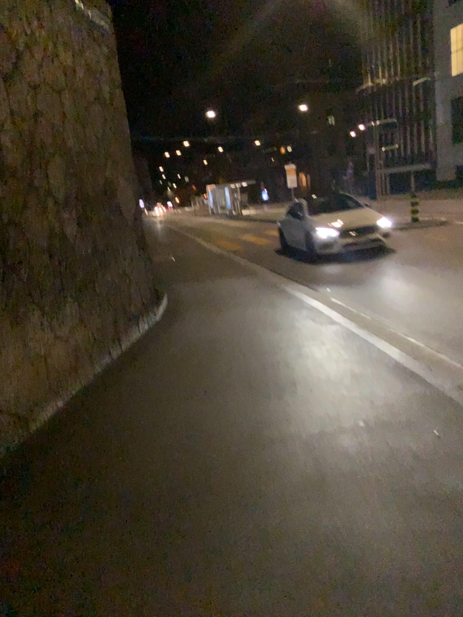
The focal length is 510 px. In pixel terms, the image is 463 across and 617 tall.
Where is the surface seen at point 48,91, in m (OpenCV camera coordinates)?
(-1.55, -1.78, 4.34)

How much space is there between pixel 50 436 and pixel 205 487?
1.40 metres

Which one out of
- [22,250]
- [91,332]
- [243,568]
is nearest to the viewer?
[243,568]

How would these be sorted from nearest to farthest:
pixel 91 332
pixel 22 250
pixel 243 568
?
pixel 243 568 → pixel 22 250 → pixel 91 332

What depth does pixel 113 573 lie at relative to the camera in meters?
2.18

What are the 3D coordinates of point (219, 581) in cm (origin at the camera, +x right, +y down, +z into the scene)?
(-4, 113, 208)

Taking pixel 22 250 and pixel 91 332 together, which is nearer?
pixel 22 250

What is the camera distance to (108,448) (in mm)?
3352

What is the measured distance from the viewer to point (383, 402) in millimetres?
3666

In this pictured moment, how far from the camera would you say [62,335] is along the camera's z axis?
4219 mm

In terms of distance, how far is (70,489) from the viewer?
9.48ft

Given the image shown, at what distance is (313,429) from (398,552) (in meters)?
1.23

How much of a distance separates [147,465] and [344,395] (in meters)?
1.59

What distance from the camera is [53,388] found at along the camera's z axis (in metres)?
3.97

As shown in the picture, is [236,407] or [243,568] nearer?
[243,568]

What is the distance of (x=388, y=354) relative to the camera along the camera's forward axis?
4637mm

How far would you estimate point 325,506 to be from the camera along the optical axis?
252 cm

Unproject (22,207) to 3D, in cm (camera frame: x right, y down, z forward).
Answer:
(-153, -69, 374)

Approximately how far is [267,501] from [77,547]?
940mm

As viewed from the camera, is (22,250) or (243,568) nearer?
(243,568)

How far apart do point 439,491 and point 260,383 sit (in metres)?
1.90

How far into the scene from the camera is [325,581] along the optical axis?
2018mm

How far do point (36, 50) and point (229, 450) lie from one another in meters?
3.52
